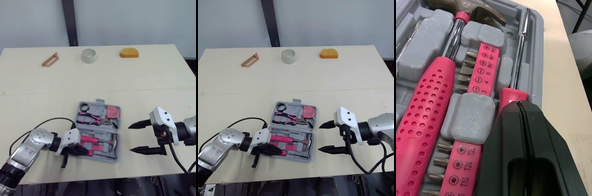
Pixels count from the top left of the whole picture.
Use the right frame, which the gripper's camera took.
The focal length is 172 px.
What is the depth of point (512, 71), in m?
0.132
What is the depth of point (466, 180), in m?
0.086
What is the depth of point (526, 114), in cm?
7.5
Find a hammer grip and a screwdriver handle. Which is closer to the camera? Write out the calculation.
Hammer grip: pixel (414, 134), depth ≈ 8.8 cm
Screwdriver handle: pixel (507, 96), depth ≈ 11.0 cm
Depths: 8.8 < 11.0
Closer to the camera: hammer grip
